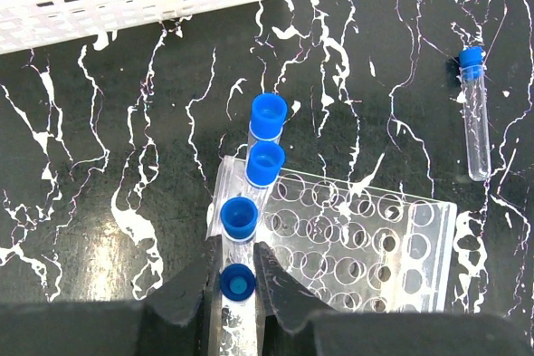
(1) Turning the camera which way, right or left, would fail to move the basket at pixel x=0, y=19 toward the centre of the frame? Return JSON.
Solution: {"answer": "right"}
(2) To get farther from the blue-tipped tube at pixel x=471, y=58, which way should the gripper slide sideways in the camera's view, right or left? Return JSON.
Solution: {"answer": "left"}
